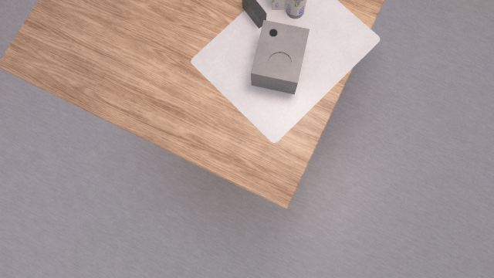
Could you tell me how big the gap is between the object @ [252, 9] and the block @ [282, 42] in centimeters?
Approx. 2 cm
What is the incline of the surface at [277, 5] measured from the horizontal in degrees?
Approx. 90 deg
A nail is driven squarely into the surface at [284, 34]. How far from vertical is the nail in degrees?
Approx. 0 deg
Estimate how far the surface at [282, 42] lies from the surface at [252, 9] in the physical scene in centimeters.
Approx. 11 cm
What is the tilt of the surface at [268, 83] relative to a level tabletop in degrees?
Approx. 90 deg
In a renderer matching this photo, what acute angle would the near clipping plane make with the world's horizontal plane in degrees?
Approx. 12 deg
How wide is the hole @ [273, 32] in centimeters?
Approx. 2 cm
